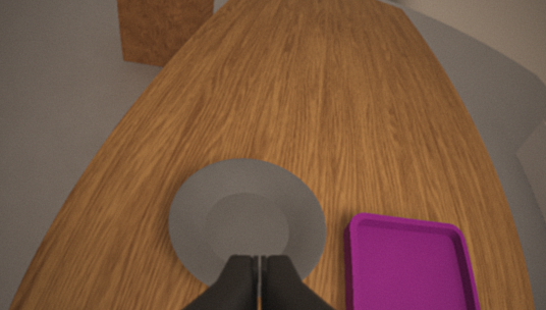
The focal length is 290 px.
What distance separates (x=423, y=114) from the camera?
466 millimetres

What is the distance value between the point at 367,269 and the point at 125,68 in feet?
5.349

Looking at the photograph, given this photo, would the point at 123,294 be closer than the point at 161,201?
Yes

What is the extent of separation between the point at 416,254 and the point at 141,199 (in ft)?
0.940

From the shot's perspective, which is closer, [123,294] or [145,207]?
[123,294]

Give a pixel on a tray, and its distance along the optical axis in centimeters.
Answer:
[411,286], 24.7 centimeters

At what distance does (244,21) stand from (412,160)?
43.8cm

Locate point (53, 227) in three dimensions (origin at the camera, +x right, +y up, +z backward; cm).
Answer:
(-20.9, -6.9, -21.9)

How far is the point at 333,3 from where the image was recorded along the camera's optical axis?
0.815 metres

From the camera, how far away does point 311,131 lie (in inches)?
14.81

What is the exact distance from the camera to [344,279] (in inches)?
9.72

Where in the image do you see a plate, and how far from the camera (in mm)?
(244, 217), 269 mm

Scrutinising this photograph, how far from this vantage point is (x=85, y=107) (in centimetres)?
120.8

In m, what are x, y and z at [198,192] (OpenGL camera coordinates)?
(-0.070, -0.035, -0.267)

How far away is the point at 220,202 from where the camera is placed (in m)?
0.275

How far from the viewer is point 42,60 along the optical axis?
4.675 ft

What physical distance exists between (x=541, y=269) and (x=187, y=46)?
6.111 ft

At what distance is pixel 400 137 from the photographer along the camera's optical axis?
407 millimetres
